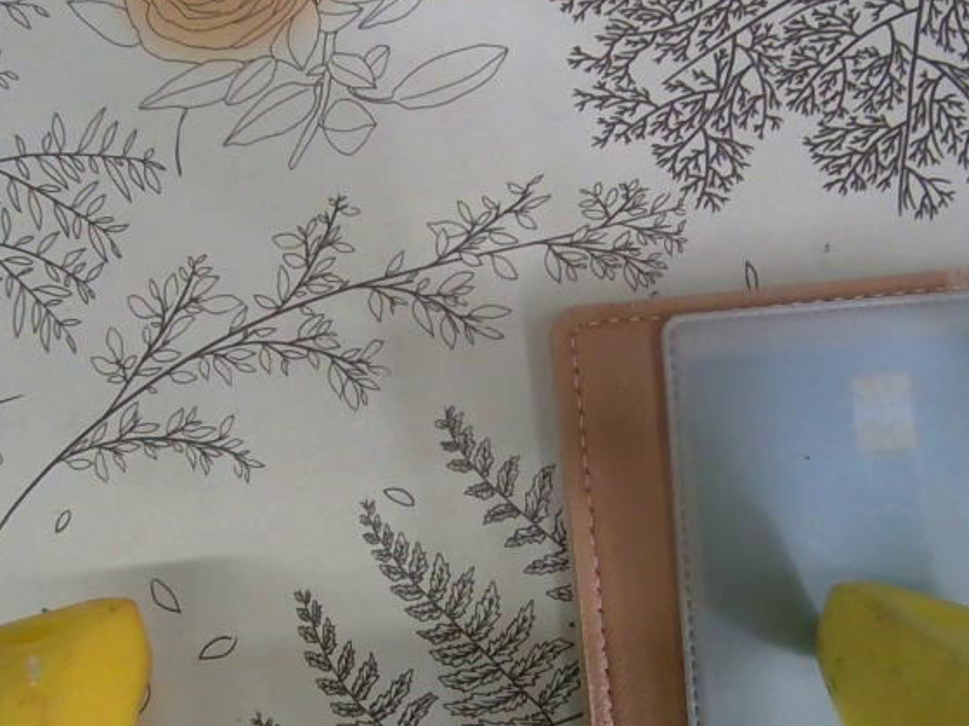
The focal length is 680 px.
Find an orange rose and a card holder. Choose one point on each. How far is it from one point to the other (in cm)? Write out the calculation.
Orange rose: pixel (195, 12), depth ≈ 11.9 cm
Card holder: pixel (607, 347), depth ≈ 10.7 cm
Offset across the image ≈ 9.2 cm
Depth offset = 11.9 - 10.7 = 1.2 cm
Total distance = sqrt(offset across the image^2 + depth offset^2) = sqrt(9.2^2 + 1.2^2) = 9.3 cm
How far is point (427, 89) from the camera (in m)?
0.11
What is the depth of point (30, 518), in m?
0.11
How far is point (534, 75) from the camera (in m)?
0.11
